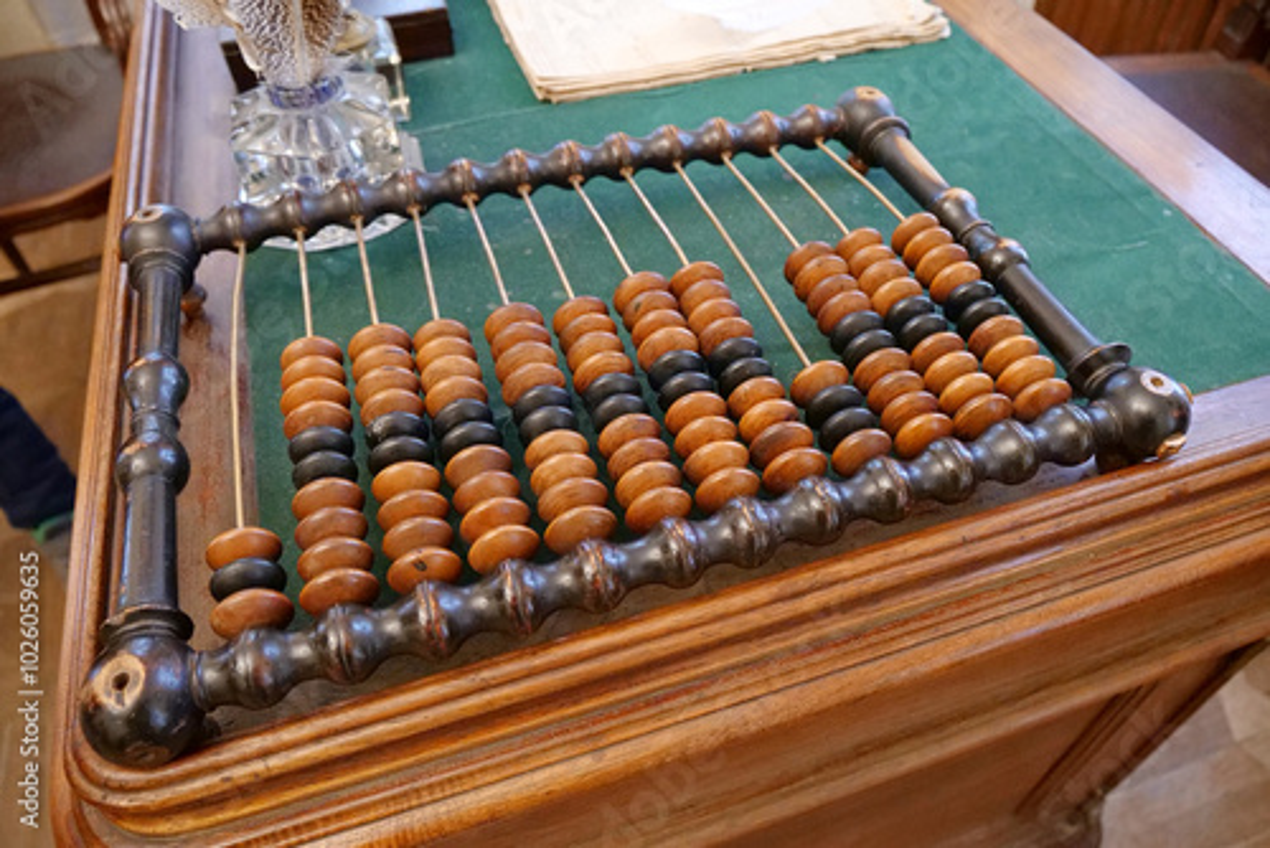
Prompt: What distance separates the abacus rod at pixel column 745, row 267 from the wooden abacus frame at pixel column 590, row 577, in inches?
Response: about 7 in

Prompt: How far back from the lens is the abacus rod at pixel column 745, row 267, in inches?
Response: about 23 in

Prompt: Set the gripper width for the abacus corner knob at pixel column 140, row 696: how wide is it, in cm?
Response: about 5 cm

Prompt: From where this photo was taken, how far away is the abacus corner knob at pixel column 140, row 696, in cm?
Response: about 42 cm

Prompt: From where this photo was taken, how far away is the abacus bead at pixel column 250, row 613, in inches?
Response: about 18 in

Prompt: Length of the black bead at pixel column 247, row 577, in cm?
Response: about 3 cm

